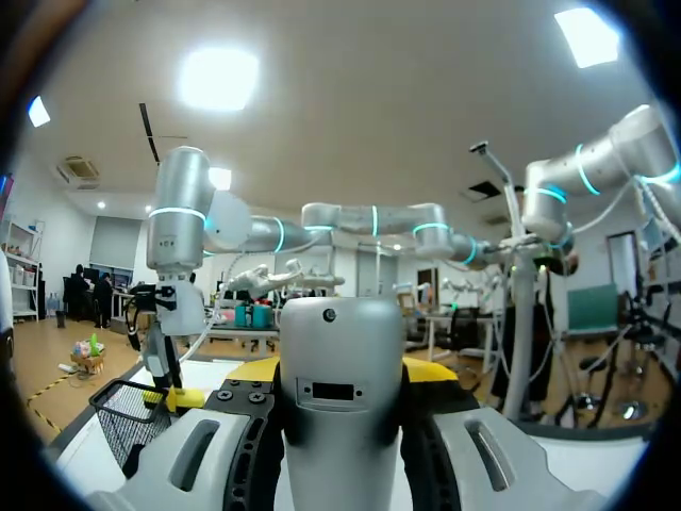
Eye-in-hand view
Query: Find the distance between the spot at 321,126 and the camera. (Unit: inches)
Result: About 77.5 inches
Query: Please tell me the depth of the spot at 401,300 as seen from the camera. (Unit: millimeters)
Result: About 4511 millimeters
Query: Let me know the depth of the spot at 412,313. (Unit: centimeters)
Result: About 431.0 centimeters
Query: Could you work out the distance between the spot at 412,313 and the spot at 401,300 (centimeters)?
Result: About 35.8 centimeters
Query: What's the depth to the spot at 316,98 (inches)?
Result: About 62.5 inches
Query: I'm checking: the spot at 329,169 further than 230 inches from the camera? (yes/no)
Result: No
